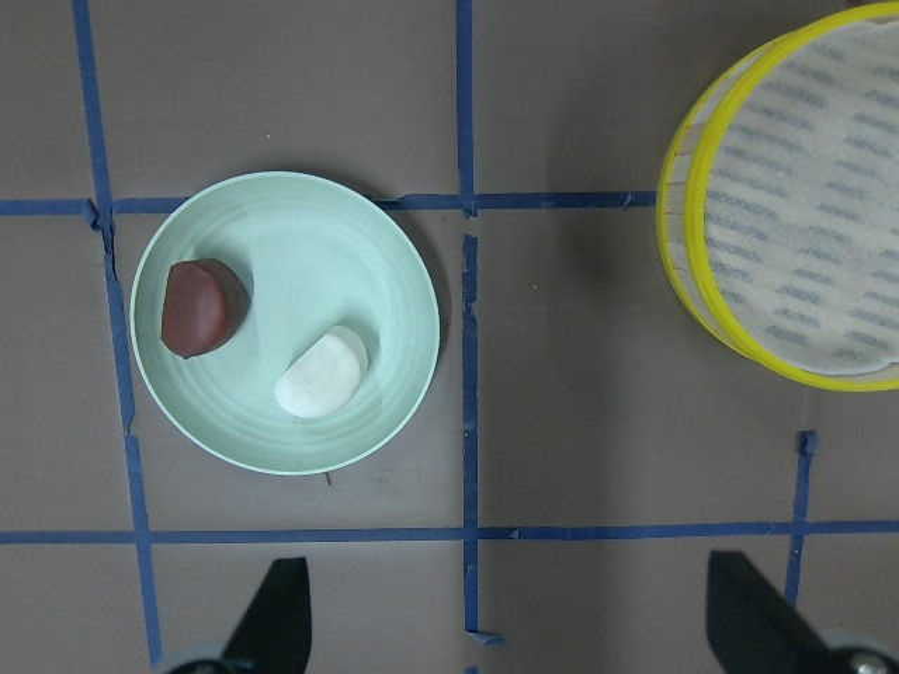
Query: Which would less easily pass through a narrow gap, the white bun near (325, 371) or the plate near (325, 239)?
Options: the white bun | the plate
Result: the plate
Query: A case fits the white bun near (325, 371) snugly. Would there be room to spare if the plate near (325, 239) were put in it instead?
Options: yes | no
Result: no
